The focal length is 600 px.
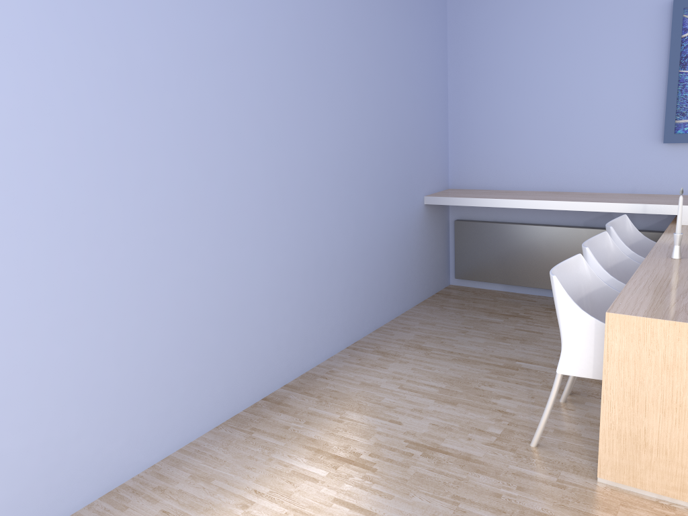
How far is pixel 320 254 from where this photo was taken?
3.59 m

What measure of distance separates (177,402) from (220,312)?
47 centimetres

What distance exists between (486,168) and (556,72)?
0.87 m

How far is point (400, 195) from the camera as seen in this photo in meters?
4.34

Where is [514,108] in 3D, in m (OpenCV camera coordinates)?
(1.31, -1.15, 4.57)

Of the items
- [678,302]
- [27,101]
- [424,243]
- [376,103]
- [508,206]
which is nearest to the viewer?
[27,101]

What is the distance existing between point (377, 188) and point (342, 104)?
672 millimetres

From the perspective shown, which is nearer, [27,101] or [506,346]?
[27,101]

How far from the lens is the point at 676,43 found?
3827 mm

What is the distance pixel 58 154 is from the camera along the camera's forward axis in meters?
2.19

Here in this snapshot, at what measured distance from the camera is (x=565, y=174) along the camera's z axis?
4.46 metres

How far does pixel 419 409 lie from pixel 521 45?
114 inches

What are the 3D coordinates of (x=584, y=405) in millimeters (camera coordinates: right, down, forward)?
(1213, 745, 3010)

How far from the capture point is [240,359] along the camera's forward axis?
10.2 ft

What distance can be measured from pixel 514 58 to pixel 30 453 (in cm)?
401

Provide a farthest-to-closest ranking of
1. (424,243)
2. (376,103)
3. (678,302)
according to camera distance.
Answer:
(424,243)
(376,103)
(678,302)

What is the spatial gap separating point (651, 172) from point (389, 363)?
229cm

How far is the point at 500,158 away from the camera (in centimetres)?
471

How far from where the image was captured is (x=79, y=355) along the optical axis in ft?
7.66

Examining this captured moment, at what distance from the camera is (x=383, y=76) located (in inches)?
158

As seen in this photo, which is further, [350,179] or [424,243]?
[424,243]

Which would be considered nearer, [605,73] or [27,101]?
[27,101]

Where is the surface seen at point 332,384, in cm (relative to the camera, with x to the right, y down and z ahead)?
(-7, 72, 339)
